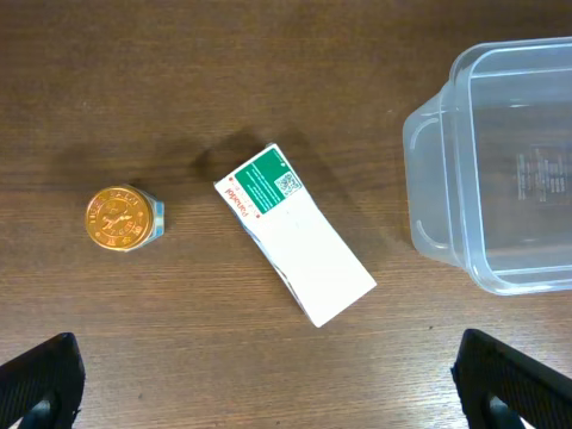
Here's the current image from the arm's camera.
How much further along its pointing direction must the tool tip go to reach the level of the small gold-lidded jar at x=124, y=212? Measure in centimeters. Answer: It's 13.9 centimeters.
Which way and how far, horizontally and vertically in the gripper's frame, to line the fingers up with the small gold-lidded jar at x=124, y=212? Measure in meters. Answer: You'd move 0.089 meters left and 0.029 meters down.
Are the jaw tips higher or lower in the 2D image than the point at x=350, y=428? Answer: The jaw tips are higher in the 2D image.
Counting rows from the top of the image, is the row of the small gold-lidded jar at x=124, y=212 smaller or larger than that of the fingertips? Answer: The row number is smaller for the small gold-lidded jar at x=124, y=212.
